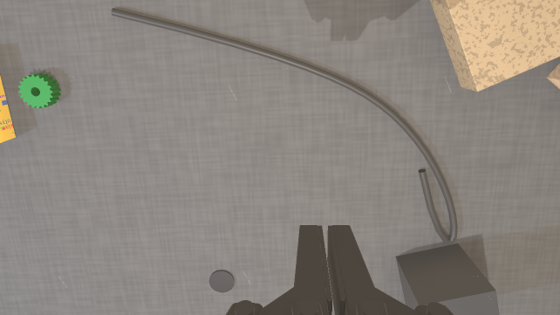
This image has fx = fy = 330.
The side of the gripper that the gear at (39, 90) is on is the left.
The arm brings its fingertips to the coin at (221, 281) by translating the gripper 8.3 centimeters to the left, 17.1 centimeters down and 18.0 centimeters forward.
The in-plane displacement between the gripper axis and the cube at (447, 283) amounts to 12.0 centimeters to the right and 13.4 centimeters down.
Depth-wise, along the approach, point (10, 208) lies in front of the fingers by 17.9 centimeters.
